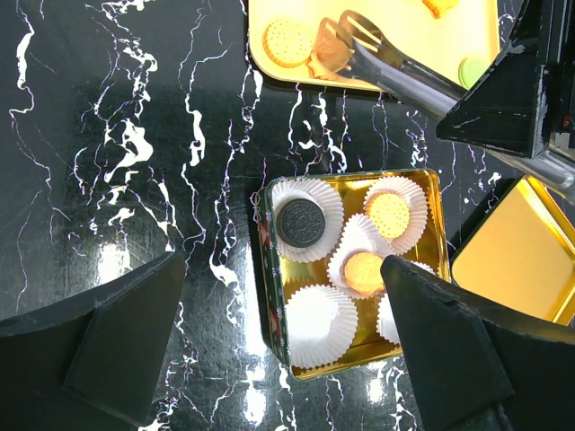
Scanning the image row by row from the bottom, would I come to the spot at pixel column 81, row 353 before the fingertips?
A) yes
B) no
A
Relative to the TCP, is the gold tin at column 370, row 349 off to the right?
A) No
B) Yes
B
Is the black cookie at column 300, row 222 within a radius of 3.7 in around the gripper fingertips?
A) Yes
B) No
B
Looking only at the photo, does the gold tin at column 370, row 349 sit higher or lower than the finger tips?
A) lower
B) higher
A
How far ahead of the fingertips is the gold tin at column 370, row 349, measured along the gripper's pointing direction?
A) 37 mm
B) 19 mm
A
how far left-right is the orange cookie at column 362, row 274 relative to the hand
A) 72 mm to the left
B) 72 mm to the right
B
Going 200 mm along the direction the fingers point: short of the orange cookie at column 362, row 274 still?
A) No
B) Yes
A
